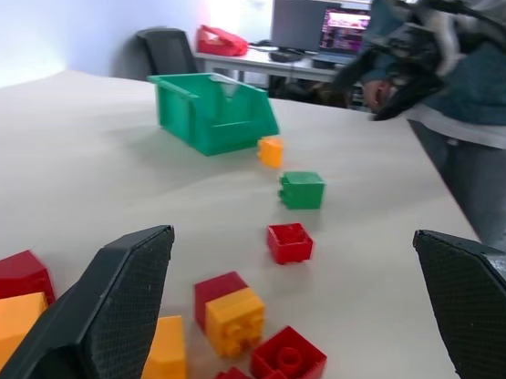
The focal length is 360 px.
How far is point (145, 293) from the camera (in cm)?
7.9
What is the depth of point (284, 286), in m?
0.256
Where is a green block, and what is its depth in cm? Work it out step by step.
Position in the image: (302, 188)
Endpoints: (279, 190), (323, 190)
Span in the image = 323 - 279 = 44 px
True span ≈ 4.4 cm
Depth = focal length * true span / span in the image = 360 * 4.4 / 44 = 36.0 cm
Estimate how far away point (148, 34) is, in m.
1.005
